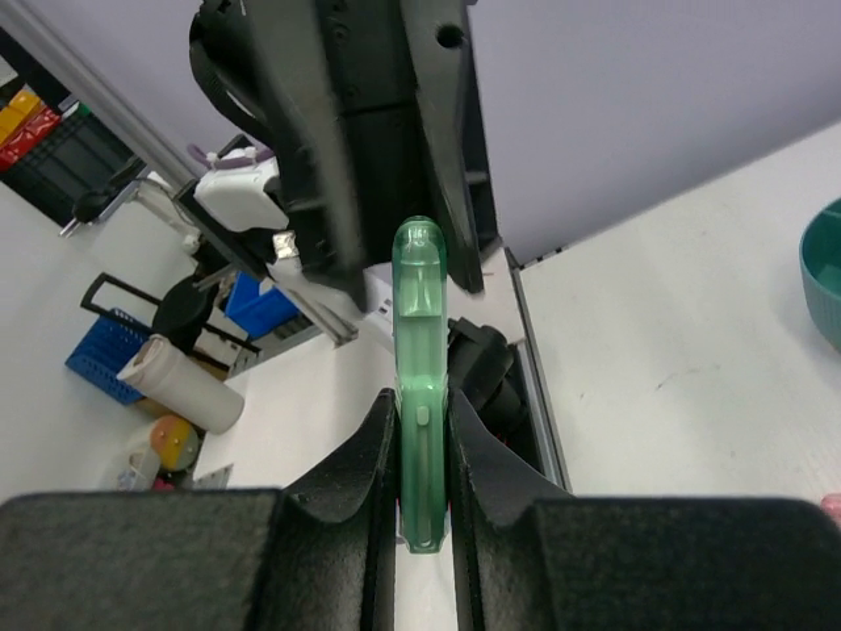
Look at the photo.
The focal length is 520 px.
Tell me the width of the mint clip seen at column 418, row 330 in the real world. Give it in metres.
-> 0.012 m
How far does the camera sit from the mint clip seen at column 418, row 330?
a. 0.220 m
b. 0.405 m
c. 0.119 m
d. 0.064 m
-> c.
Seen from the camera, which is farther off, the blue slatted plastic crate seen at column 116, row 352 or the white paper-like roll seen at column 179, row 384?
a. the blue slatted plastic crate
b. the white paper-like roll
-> a.
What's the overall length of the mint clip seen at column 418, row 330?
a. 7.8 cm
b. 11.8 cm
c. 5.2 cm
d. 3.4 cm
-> a.
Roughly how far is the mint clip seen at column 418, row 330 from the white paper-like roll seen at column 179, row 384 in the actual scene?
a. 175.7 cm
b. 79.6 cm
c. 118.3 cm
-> b.
